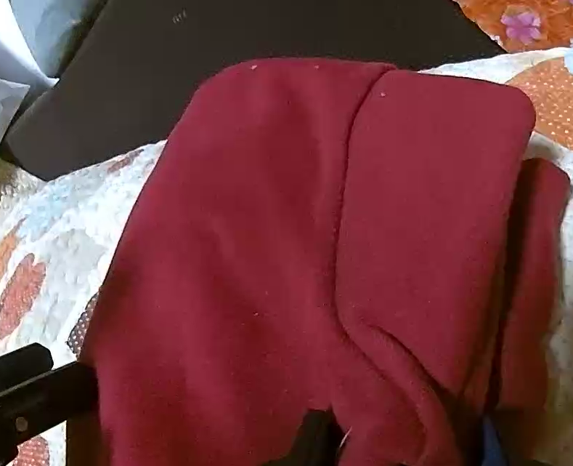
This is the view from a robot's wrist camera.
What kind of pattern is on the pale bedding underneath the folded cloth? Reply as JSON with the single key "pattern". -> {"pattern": "floral"}
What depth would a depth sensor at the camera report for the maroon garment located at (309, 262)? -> 0.146 m.
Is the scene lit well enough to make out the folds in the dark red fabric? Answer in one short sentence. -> Yes, the lighting is good enough to see the folds clearly.
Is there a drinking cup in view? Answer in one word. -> No
